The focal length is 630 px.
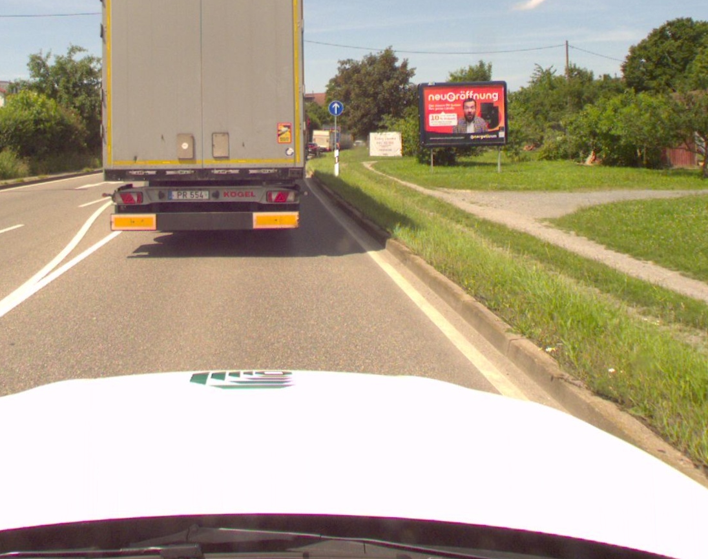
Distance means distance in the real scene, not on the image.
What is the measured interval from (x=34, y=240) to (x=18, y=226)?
5.97 feet

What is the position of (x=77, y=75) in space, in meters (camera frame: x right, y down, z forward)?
(-14.08, -9.98, 28.76)

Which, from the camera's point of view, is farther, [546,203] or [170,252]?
[546,203]

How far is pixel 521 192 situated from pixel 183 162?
1667 cm

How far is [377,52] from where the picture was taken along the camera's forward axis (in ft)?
162

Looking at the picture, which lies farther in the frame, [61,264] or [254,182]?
[254,182]

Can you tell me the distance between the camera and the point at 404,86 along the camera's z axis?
5083cm

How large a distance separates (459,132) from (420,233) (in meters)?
21.2

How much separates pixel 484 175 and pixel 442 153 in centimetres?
809

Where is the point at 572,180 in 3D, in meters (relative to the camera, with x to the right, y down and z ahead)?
(7.85, -3.81, 25.07)

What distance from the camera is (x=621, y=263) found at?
10.3 m

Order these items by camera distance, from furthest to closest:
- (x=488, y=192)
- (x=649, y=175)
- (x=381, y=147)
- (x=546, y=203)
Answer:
(x=381, y=147), (x=649, y=175), (x=488, y=192), (x=546, y=203)

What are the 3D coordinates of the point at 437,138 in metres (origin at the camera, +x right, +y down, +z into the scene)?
(3.58, -6.20, 28.41)

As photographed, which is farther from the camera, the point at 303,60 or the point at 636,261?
the point at 636,261

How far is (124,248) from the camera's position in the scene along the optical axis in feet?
27.0

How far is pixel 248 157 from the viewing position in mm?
7589

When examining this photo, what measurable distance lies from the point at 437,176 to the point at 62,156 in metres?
16.3

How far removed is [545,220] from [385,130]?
33720 mm

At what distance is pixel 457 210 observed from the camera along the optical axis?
15939mm

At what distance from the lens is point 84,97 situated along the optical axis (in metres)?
28.7

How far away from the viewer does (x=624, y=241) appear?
11554 millimetres

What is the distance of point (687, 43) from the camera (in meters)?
65.7

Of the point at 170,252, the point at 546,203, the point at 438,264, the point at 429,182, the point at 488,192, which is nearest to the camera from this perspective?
the point at 438,264
